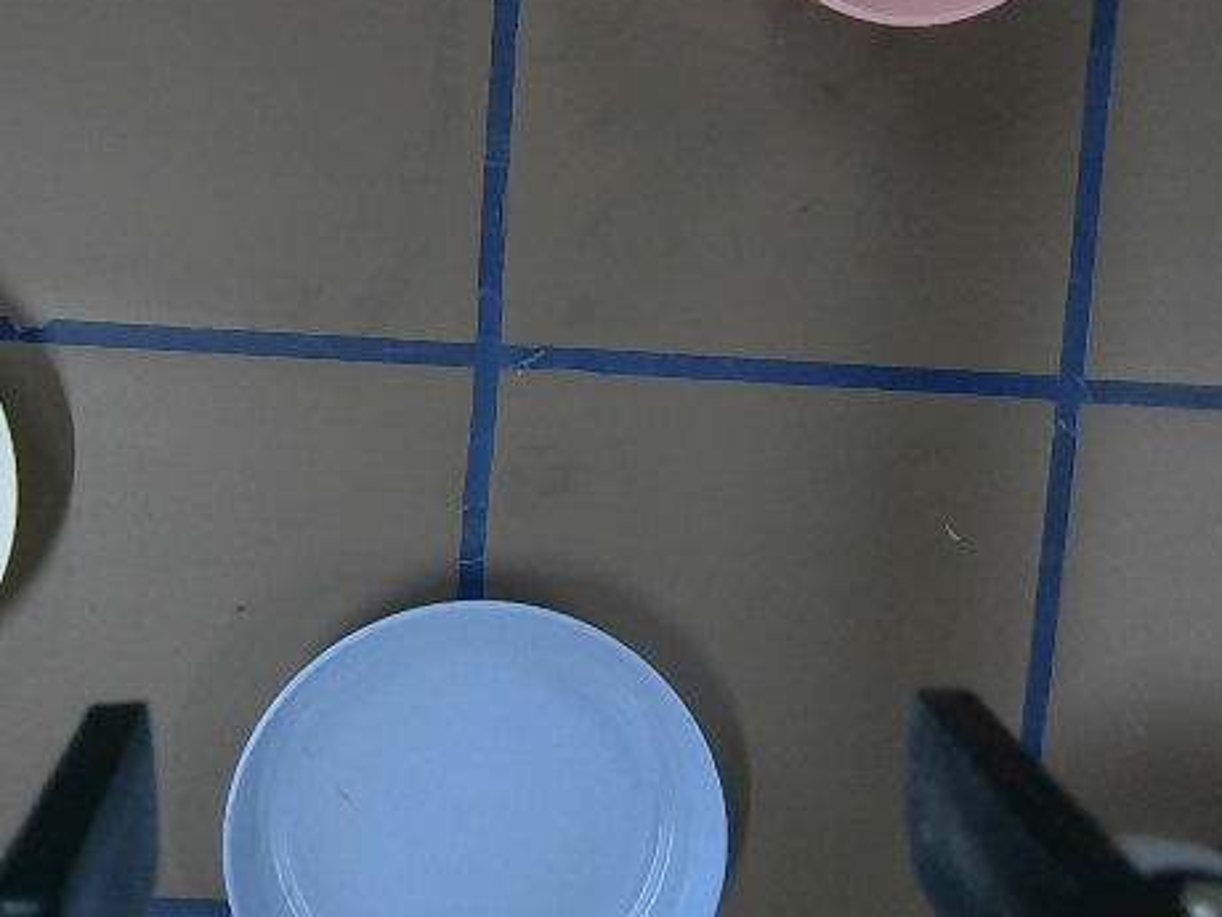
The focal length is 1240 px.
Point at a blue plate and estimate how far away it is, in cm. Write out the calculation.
Location: (474, 758)
Edge pixels: (243, 758), (710, 758)
Apparent size = 710 − 243 = 467 px
Actual size ≈ 18.6 cm
Distance = focal length × actual size ÷ apparent size = 1240 × 18.6 ÷ 467 = 49.4 cm
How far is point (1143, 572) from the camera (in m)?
0.510
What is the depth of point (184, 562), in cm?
50.4
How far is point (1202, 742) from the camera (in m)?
0.515
